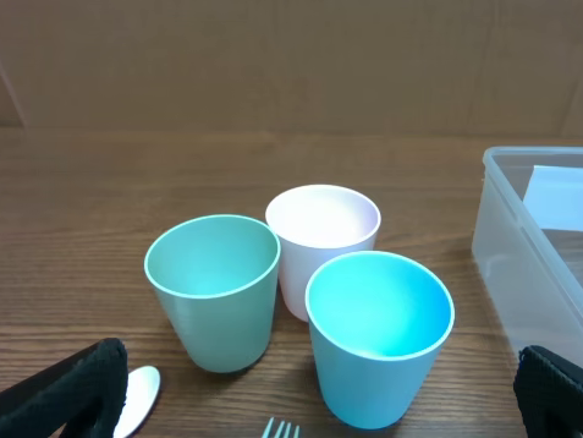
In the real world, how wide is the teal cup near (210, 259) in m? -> 0.07 metres.
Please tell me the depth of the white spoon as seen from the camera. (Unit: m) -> 0.25 metres.
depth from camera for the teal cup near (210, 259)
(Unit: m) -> 0.28 metres.
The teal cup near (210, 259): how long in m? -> 0.10 metres.
